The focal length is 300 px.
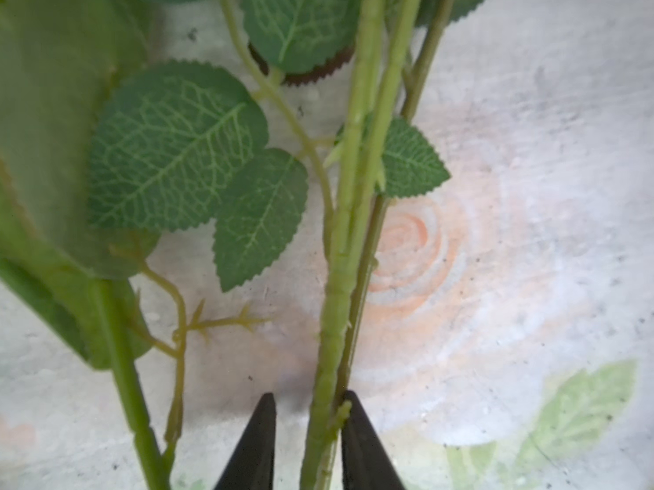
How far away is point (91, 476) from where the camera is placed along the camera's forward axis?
3.84 inches

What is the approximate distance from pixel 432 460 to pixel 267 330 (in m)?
0.08

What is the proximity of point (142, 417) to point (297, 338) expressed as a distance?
0.153 ft

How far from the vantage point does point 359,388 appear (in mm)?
105

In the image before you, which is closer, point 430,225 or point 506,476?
point 430,225

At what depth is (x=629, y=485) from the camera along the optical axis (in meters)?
0.13

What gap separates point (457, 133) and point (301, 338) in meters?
0.08

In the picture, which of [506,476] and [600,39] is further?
[506,476]

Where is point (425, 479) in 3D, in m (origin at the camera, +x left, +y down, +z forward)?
(-0.037, 0.083, 0.115)

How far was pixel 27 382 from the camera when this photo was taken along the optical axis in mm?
89

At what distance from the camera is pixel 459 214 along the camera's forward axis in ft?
0.32

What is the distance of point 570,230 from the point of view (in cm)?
10.4

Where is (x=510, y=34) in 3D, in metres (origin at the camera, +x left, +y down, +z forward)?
(-0.054, -0.058, 0.090)

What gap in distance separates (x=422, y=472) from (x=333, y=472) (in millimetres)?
34

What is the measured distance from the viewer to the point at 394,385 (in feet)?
0.35

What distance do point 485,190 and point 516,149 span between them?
0.01 metres

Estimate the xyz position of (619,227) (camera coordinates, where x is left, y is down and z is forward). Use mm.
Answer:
(-98, -6, 105)

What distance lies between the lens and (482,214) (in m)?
0.10

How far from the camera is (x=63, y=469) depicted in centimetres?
9.6
